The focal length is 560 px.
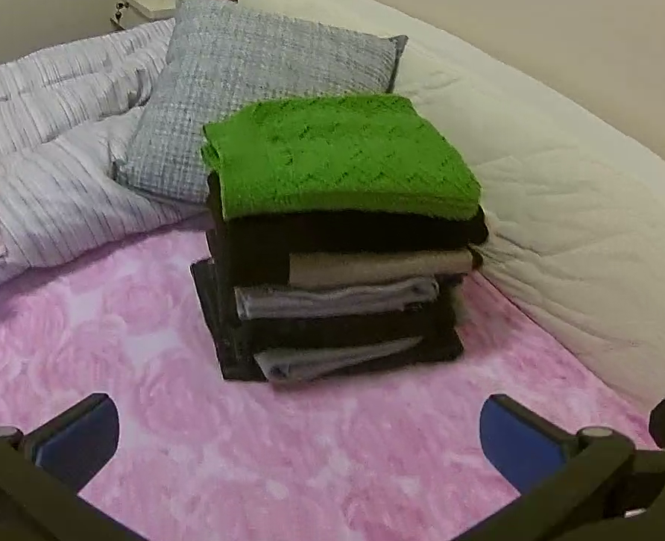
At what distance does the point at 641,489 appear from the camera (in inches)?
3.26

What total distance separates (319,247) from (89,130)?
0.534 meters

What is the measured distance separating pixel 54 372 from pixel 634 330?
746 mm

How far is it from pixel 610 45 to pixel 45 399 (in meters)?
0.935

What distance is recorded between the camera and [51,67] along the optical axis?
1.052 metres

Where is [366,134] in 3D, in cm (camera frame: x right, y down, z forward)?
(3.9, -15.1, 61.2)

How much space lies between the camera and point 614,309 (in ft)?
2.214

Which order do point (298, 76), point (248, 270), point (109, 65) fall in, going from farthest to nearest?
point (109, 65), point (298, 76), point (248, 270)

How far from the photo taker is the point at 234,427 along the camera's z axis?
24.01 inches

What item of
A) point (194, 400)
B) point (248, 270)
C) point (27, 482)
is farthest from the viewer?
point (194, 400)

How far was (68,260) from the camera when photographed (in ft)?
2.526

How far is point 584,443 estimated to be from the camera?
95 mm

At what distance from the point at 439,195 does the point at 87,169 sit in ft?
1.741

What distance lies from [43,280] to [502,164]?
69.8 centimetres

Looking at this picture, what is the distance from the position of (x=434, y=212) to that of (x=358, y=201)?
0.296ft

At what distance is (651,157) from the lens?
68.3cm

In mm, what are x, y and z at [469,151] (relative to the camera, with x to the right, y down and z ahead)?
(213, -183, 835)

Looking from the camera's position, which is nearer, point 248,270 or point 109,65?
point 248,270

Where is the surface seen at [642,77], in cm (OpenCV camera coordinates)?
(46.9, -28.6, 71.0)

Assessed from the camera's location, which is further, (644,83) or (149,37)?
(149,37)

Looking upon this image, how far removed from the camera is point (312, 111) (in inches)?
25.10

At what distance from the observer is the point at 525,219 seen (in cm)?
76.6

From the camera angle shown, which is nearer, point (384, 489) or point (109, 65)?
point (384, 489)
